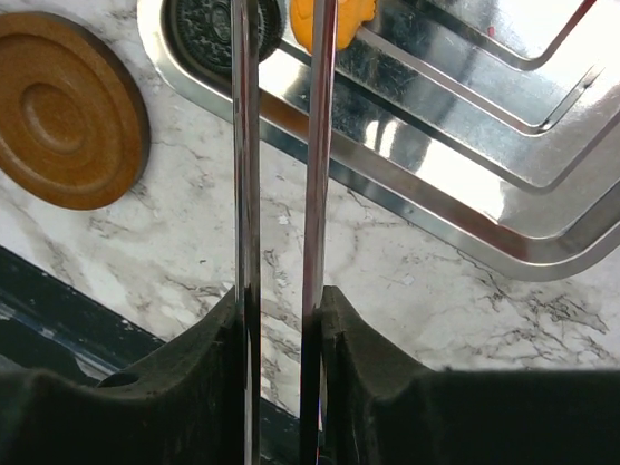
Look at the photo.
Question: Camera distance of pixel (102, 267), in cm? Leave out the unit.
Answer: 30.8

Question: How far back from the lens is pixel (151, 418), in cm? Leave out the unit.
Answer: 4.6

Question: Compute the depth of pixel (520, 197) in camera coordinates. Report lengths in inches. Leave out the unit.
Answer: 8.8

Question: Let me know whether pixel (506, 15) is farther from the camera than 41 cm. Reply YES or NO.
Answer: NO

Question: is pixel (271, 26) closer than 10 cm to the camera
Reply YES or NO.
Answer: NO

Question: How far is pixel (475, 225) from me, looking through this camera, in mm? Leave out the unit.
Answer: 233

